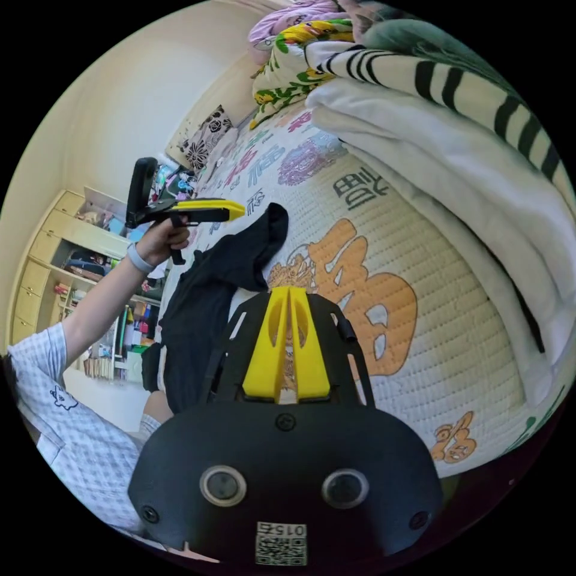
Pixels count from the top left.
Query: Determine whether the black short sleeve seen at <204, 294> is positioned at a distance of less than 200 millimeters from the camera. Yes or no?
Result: no
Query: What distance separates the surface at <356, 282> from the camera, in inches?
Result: around 6.2 inches
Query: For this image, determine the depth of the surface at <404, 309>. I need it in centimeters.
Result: around 12.3 centimeters
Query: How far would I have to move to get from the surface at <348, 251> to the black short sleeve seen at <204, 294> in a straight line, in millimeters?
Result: around 335 millimeters
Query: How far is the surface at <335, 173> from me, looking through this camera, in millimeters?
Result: around 216 millimeters
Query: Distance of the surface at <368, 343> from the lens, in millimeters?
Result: around 136 millimeters
